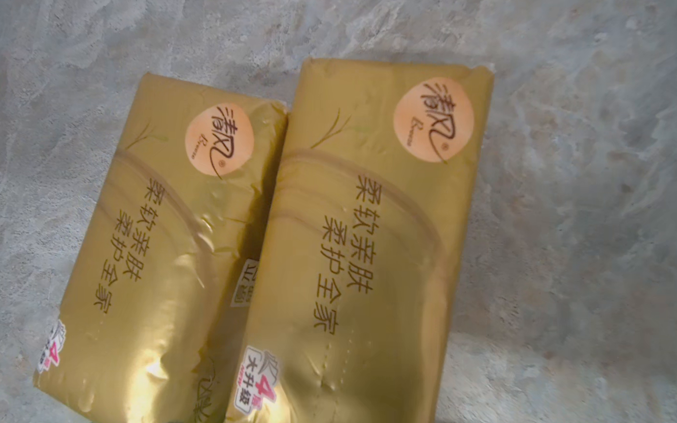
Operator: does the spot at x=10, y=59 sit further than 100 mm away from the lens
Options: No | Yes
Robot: Yes
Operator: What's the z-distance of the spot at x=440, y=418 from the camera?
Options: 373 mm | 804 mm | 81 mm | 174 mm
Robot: 174 mm
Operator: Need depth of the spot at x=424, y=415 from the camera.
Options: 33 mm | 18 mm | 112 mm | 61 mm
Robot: 112 mm
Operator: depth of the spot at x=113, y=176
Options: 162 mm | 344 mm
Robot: 162 mm
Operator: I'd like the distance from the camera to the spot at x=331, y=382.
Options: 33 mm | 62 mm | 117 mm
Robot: 117 mm
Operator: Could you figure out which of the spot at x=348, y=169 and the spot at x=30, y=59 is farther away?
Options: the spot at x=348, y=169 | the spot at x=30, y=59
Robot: the spot at x=30, y=59
